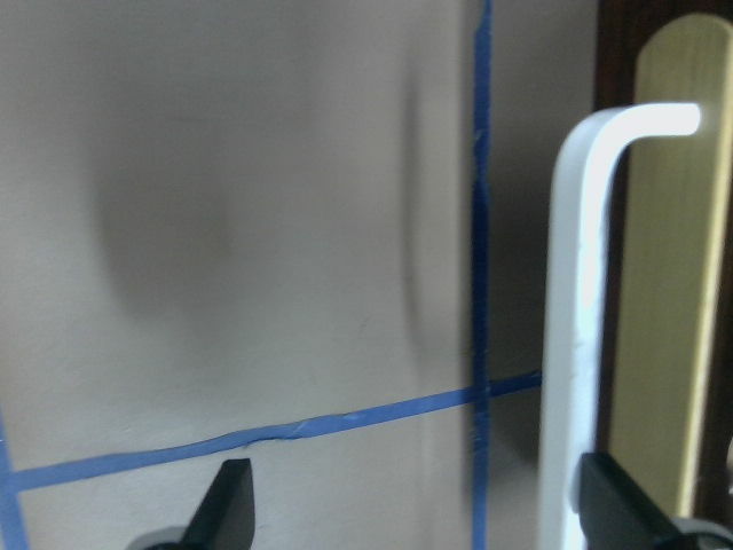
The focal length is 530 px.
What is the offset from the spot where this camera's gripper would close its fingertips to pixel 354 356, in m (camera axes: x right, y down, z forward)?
(-0.020, -0.015, 0.121)

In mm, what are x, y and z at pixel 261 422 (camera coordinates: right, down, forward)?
(-55, 74, 270)

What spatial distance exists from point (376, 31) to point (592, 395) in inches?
7.40

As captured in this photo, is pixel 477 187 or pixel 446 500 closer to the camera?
pixel 477 187

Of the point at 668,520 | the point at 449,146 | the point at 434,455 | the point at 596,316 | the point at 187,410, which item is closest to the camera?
the point at 668,520

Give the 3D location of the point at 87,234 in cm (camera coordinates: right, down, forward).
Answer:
(-12.0, -1.8, 22.7)

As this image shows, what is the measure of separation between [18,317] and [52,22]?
0.397 ft

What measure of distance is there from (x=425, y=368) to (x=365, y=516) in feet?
0.300

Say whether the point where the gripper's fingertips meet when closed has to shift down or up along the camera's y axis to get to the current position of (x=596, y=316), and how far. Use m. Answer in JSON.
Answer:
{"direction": "up", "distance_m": 0.045}

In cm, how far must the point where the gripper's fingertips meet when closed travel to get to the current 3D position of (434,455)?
15.9

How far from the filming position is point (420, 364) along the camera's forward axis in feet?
0.971

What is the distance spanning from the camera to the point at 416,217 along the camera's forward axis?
0.278m

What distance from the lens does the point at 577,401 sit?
6.86 inches

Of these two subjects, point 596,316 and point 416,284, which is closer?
point 596,316

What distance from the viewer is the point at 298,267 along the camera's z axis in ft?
0.858

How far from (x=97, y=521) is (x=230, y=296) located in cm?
12.4

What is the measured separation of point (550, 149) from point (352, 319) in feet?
0.481

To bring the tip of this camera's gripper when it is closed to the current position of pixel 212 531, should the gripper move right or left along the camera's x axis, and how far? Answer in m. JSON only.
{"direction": "left", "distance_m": 0.046}

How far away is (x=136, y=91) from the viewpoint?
0.223 metres

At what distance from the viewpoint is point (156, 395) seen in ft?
0.819

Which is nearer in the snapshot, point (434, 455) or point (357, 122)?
point (357, 122)

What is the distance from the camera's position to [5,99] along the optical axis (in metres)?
0.208

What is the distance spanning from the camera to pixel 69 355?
0.233 meters

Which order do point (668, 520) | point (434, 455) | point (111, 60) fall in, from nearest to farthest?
point (668, 520) < point (111, 60) < point (434, 455)

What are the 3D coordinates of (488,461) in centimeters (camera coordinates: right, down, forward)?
(7.3, 11.3, 32.5)

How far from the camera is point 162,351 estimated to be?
0.247 metres

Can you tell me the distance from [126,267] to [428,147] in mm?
156
